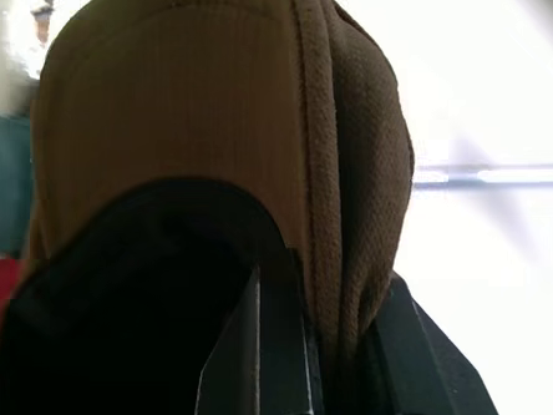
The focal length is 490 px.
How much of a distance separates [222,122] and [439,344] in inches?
2.76

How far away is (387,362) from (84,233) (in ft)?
0.318

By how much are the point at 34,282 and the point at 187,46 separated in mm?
82

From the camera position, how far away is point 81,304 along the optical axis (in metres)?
0.132

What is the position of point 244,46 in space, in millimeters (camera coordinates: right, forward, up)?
(-7, 104, 33)

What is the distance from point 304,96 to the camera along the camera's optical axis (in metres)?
0.079

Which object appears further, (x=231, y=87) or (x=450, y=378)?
(x=231, y=87)

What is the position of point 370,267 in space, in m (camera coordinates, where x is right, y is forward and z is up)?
(0.013, 0.070, -0.008)

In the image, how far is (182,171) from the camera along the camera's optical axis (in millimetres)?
126

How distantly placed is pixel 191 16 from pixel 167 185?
39 millimetres

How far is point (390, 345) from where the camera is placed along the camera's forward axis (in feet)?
0.208

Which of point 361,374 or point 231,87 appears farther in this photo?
point 231,87

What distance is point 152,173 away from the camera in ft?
0.427

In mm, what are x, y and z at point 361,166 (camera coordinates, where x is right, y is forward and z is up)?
(13, 76, 6)

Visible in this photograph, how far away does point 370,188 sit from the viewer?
74 millimetres

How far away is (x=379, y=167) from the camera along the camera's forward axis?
75 mm

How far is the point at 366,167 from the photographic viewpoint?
7.5cm

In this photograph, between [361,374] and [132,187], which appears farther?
[132,187]

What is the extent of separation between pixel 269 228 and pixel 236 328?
0.101 ft

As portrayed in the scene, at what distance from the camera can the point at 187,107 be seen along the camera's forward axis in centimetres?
12.1
